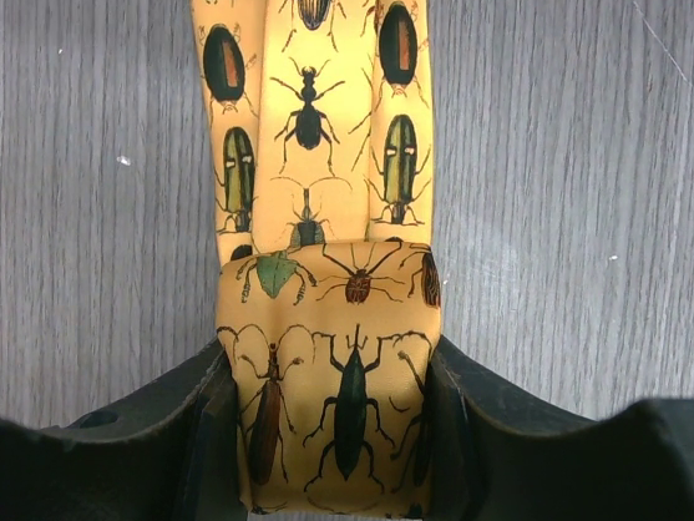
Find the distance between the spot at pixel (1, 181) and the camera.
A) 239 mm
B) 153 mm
B
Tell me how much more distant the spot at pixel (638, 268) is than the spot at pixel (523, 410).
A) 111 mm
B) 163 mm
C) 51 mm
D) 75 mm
D
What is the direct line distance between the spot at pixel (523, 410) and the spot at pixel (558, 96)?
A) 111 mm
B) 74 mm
A
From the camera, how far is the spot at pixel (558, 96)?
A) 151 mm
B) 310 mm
A
